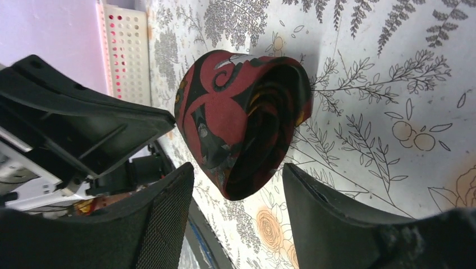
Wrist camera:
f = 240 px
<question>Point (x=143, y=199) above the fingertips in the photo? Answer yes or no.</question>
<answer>No</answer>
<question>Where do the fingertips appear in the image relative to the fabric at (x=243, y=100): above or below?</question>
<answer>Below</answer>
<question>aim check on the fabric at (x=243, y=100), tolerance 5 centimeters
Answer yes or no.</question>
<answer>Yes</answer>
